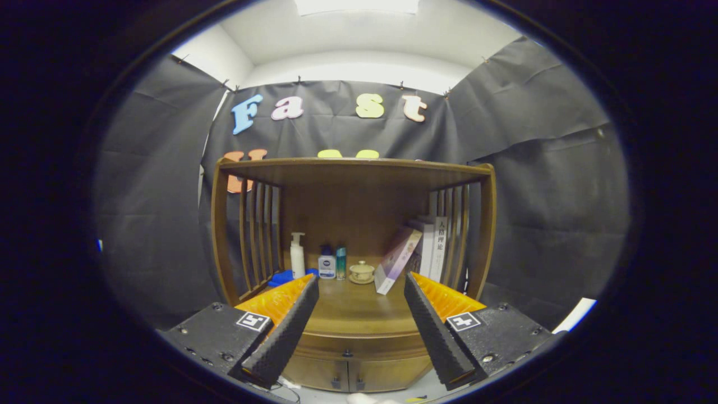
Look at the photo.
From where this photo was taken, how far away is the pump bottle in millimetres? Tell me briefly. The camera depth at the pump bottle is 539 mm.
